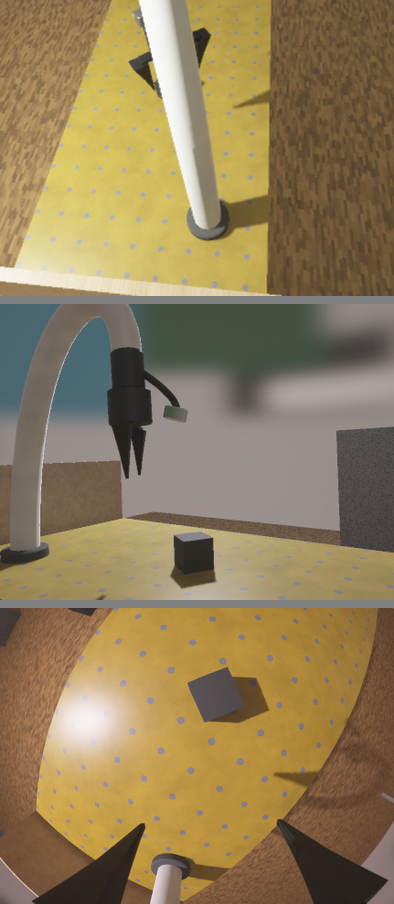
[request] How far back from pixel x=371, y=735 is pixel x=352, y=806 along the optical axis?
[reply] 20.3 cm
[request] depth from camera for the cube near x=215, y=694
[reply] 19.6 cm
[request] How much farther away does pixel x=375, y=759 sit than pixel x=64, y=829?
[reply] 92.2 cm
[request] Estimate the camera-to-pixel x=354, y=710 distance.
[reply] 112.1 cm
